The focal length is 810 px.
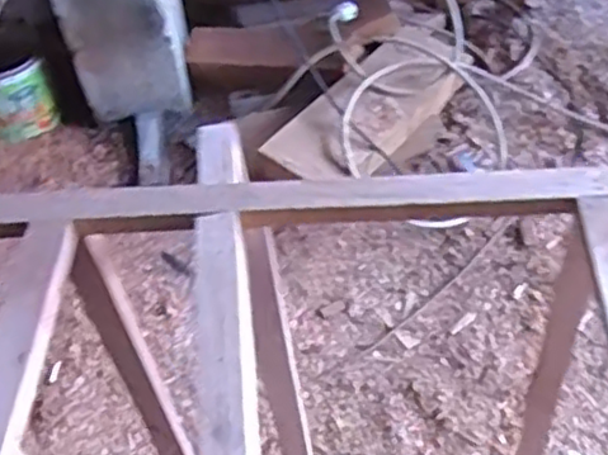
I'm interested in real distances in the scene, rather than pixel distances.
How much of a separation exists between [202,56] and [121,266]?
1.637 ft

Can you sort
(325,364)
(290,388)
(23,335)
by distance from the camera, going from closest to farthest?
1. (23,335)
2. (290,388)
3. (325,364)

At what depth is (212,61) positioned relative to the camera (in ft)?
5.338

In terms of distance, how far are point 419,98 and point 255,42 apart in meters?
0.397

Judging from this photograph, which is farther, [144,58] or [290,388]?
[144,58]

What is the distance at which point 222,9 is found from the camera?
1.643m

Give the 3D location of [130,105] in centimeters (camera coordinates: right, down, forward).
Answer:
(-32.5, -22.9, 154.1)

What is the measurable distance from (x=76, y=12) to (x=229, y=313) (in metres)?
1.127

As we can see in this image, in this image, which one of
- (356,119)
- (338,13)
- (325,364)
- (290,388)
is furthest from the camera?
(338,13)

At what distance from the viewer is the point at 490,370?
120.4 centimetres

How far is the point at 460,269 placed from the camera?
1.339 meters

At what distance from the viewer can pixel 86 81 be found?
1500 millimetres

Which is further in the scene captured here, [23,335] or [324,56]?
[324,56]

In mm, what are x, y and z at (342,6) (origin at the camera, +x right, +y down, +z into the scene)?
(75, -437, 1582)

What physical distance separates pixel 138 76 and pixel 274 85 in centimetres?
24.9

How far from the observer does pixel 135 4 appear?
141.5 cm

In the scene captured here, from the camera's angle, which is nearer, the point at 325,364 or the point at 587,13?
the point at 325,364

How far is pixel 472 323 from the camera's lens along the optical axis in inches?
49.84

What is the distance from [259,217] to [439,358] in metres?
0.802

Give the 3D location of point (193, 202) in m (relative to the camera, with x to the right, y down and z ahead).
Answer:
(-0.066, -0.015, 0.493)

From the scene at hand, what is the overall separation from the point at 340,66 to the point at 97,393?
699mm

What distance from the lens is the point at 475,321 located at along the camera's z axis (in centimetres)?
126.7

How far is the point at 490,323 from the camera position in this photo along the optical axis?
4.149 ft
